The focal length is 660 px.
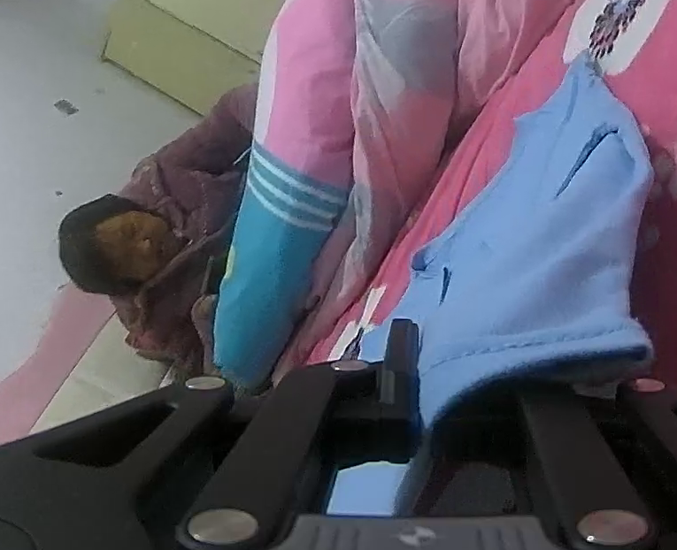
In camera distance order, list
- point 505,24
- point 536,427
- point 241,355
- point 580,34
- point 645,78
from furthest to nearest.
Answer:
point 241,355 > point 505,24 > point 580,34 > point 645,78 > point 536,427

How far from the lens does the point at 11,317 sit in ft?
5.17

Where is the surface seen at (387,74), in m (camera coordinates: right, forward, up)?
(0.066, 0.902, 0.281)

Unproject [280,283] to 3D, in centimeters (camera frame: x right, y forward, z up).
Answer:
(-9.3, 106.9, -1.4)

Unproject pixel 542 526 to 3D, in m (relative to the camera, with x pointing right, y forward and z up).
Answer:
(0.020, 0.062, -0.026)

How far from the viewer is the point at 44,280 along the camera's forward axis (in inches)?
67.98

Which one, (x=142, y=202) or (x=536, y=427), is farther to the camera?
(x=142, y=202)

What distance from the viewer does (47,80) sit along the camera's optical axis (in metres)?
2.38

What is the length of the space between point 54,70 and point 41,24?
400 mm

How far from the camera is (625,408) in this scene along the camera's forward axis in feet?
0.28

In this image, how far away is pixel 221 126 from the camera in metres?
1.43

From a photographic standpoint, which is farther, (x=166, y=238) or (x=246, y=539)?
(x=166, y=238)

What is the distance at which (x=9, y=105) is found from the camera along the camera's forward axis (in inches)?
85.32

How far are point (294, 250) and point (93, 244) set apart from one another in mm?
482

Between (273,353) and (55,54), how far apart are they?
2.03m

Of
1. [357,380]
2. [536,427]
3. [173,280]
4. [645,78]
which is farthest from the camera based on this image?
[173,280]

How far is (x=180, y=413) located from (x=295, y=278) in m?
0.98

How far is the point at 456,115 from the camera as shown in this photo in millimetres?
942

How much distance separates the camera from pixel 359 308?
985 mm

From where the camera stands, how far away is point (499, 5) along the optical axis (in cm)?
78.9

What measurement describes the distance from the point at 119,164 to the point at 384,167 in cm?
158.9

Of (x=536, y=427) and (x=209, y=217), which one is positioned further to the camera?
(x=209, y=217)

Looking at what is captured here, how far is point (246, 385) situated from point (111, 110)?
5.442ft
